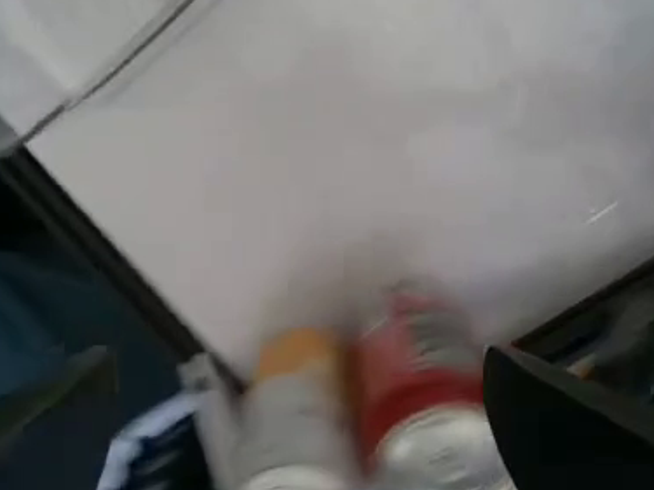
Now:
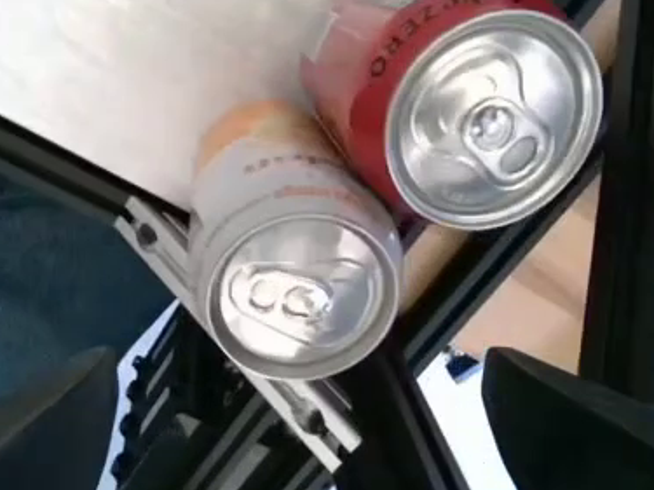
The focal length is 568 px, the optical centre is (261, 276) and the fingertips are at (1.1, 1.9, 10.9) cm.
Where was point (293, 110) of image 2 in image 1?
[340, 350]
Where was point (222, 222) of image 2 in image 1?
[265, 447]
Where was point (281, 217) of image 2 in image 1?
[305, 460]
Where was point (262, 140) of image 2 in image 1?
[309, 383]
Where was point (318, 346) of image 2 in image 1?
out of view
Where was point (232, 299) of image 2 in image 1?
out of view
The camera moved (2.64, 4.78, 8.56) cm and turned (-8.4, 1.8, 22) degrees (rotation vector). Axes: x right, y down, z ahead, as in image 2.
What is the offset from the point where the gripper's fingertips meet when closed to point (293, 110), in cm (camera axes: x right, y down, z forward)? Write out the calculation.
Match in image 1: (340, 350)
Lens distortion: small
Without the rotation = (340, 350) rotated by (8.4, -1.8, -22) degrees = (328, 237)
Parallax in y = 237 − 110 = 127 px
Pixels from centre = 237 − 276 = -39 px
Depth = (focal length × move down − pixels from centre × move ahead) ÷ parallax = (568 × 4.78 − (-39) × 8.56) ÷ 127 = (2715.04 − (-333.84)) ÷ 127 = 3048.88 ÷ 127 = 24.0 cm
Right of the camera = (x − centre x) × depth ÷ focal length = (293 − 261) × 24.0 ÷ 568 = 1.4 cm
Down from the camera = (y − centre y) × depth ÷ focal length = (110 − 276) × 24.0 ÷ 568 = -7.0 cm
Offset = (right, down, depth) − fingertips = (1.4, -7.0, 24.0) − (1.1, 1.9, 10.9) = (0.3, -8.9, 13.1) cm
Is that point where the fingertips would close? no
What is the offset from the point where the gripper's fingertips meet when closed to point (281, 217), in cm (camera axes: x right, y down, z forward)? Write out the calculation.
Match in image 1: (305, 460)
Lens distortion: small
Without the rotation = (305, 460) rotated by (8.4, -1.8, -22) degrees = (334, 348)
Parallax in y = 348 − 217 = 131 px
Pixels from centre = 348 − 276 = 72 px
Depth = (focal length × move down − pixels from centre × move ahead) ÷ parallax = (568 × 4.78 − 72 × 8.56) ÷ 131 = (2715.04 − 616.32) ÷ 131 = 2098.72 ÷ 131 = 16.0 cm
Right of the camera = (x − centre x) × depth ÷ focal length = (281 − 261) × 16.0 ÷ 568 = 0.6 cm
Down from the camera = (y − centre y) × depth ÷ focal length = (217 − 276) × 16.0 ÷ 568 = -1.7 cm
Offset = (right, down, depth) − fingertips = (0.6, -1.7, 16.0) − (1.1, 1.9, 10.9) = (-0.5, -3.6, 5.1) cm
Is that point where the fingertips would close? no
